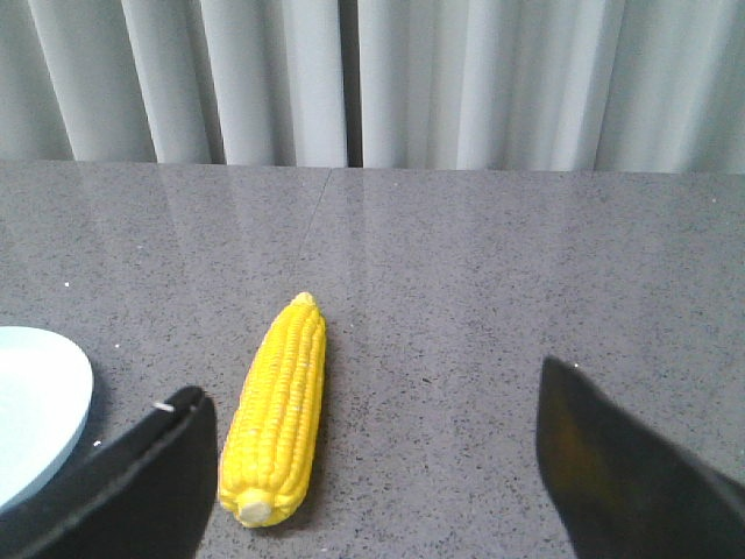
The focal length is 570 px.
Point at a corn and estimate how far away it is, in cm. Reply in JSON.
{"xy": [270, 445], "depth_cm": 29.4}
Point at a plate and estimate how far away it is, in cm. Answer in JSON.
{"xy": [44, 369], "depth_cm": 40.1}
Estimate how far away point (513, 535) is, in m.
0.30
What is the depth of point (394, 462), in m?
0.34
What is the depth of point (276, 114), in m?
0.72
